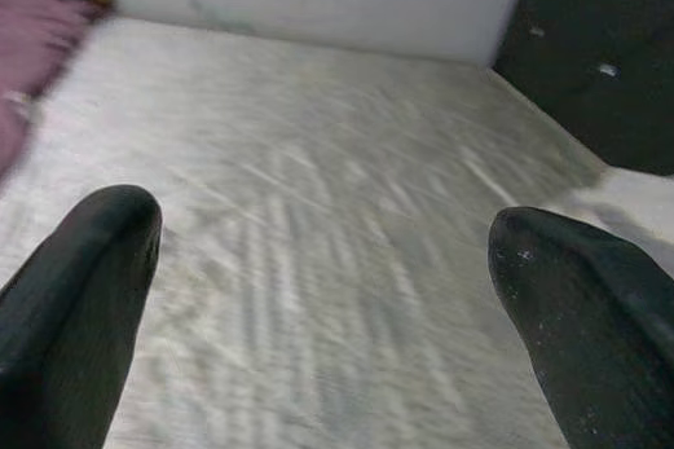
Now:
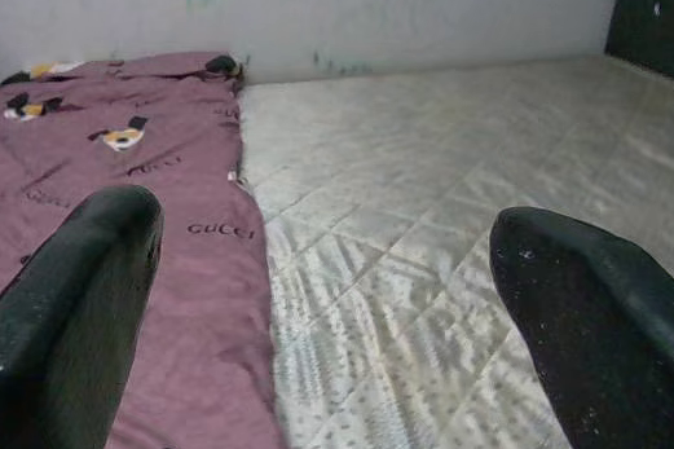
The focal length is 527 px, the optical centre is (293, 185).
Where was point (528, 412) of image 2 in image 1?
[165, 391]
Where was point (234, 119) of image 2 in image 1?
[67, 44]
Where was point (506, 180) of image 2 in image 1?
[313, 161]
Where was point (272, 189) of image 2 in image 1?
[67, 121]
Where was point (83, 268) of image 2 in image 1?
on the gripper
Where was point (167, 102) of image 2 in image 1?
[2, 11]
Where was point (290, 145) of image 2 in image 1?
[115, 82]
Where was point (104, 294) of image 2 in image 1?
on the gripper
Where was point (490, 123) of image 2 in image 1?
[337, 106]
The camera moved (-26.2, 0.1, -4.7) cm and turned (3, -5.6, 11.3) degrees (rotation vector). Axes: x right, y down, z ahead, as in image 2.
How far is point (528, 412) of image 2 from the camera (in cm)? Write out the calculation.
In image 1: (165, 391)
Lens distortion: small
With the camera's turn undone = (165, 391) rotated by (-3, 5.6, -11.3) degrees = (261, 436)
Parallax in x = 261 - 528 = -267 px
Pixels from centre = 261 - 293 = -32 px
Depth = (focal length * move right - pixels from centre * move ahead) / parallax = (527 * (-26.2) - (-32) * (-4.7)) / (-267) = (-13807.4 - 150.4) / (-267) = -13957.8 / (-267) = 52.3 cm
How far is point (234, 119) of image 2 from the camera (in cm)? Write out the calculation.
In image 1: (67, 44)
Lens distortion: small
With the camera's turn undone = (67, 44) rotated by (-3, 5.6, -11.3) degrees = (108, 117)
Parallax in x = 108 - 234 = -126 px
Pixels from centre = 108 - 293 = -185 px
Depth = (focal length * move right - pixels from centre * move ahead) / parallax = (527 * (-26.2) - (-185) * (-4.7)) / (-126) = (-13807.4 - 869.5) / (-126) = -14676.9 / (-126) = 116.5 cm
